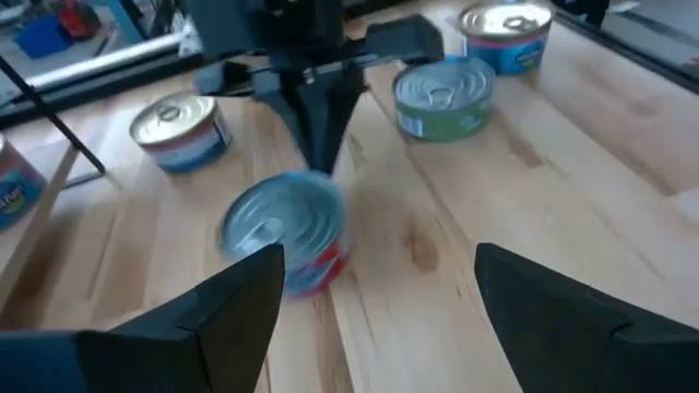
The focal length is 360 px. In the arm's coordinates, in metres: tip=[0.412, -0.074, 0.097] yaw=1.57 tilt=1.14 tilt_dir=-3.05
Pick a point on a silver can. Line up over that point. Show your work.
Silver can: pixel (286, 230)
Where the gripper would land: (415, 377)
Error right in the image: about -0.066 m
Error up in the image: about 0.077 m
Image right, in the arm's axes = (cos(yaw), sin(yaw)) = (cos(1.57), sin(1.57)) = (0.001, 1.000)
Image up, in the arm's axes = (-sin(yaw), cos(yaw)) = (-1.000, 0.001)
Move = error right * image right + error up * image up = -0.066 * (0.001, 1.000) + 0.077 * (-1.000, 0.001) = (-0.077, -0.066) m
New position = tip + move = (0.412, -0.074) + (-0.077, -0.066) = (0.335, -0.140) m
Length of the move = sqrt((-0.077)^2 + (-0.066)^2) = 0.101 m
Lined up already (within 0.02 m)? 0.101 >= 0.02, so no
